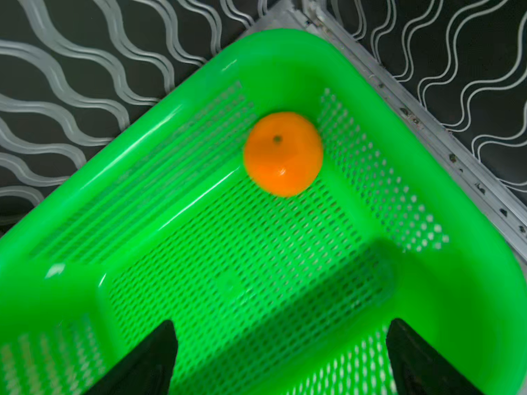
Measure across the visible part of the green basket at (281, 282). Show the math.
Real size ≈ 35.7 cm
Edge pixels: (20, 222), (488, 221)
Size in pixels = √((488 - 20)² + (222 - 221)²) = 468 px
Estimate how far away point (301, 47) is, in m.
0.172
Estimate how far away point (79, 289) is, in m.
0.256
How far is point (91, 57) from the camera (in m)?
0.254
